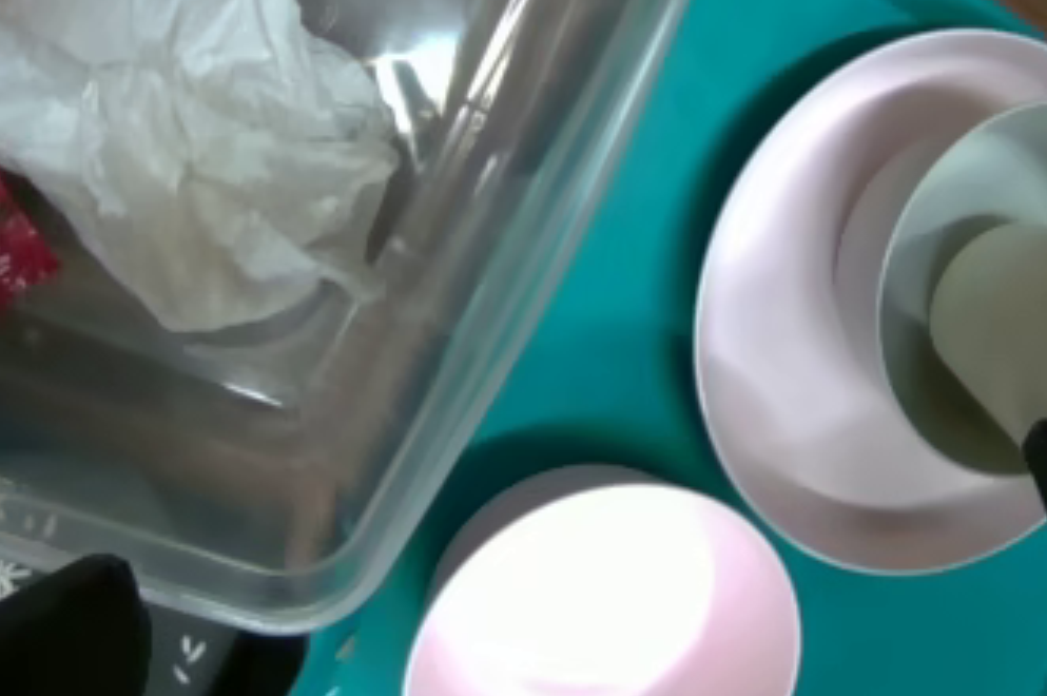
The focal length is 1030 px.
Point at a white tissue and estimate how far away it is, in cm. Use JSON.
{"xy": [121, 61], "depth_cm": 24.0}
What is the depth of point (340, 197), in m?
0.269
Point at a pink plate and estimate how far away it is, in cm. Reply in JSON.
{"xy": [833, 466], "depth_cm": 35.7}
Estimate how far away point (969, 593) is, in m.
0.397
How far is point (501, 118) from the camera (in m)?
0.303
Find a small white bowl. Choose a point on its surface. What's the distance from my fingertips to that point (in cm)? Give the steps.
Where the fingertips would meet: at (632, 613), depth ≈ 9.5 cm
Small white bowl: at (608, 643), depth ≈ 34.0 cm
Forward = object depth - fingertip depth = 34.0 - 9.5 = 24.5 cm
Right of the fingertips ≈ -1.0 cm
Down from the fingertips ≈ 9.6 cm
Total distance = √(forward² + right² + down²) = √(24.5² + (-1.0)² + 9.6²) = 26.3 cm
